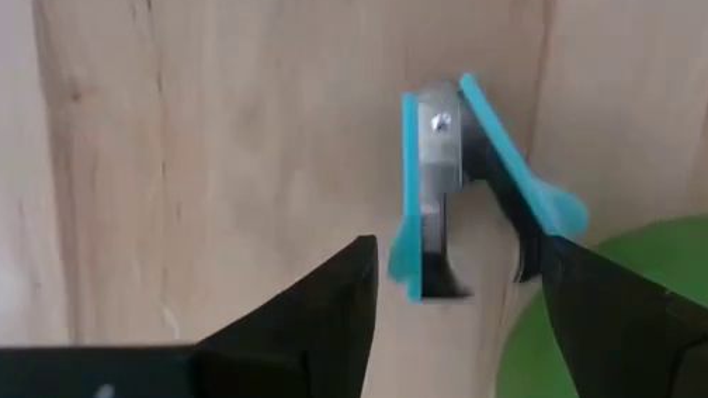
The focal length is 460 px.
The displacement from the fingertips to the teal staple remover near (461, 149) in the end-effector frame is zero millimetres to the left, twenty-three millimetres up and fourteen millimetres forward.
